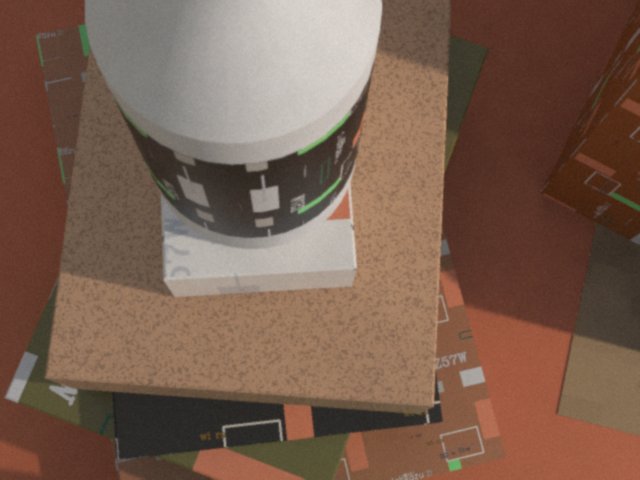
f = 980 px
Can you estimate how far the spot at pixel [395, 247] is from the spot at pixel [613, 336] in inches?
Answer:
Approximately 6.4 inches.
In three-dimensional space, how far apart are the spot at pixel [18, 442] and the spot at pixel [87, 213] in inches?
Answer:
Approximately 5.8 inches.
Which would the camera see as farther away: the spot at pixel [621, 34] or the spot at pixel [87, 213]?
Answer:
The spot at pixel [621, 34].
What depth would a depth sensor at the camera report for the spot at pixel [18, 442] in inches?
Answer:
Approximately 17.0 inches.
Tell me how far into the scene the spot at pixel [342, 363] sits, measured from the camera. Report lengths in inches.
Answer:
Approximately 12.8 inches.
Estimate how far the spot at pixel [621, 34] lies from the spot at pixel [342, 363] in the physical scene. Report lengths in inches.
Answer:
Approximately 10.0 inches.
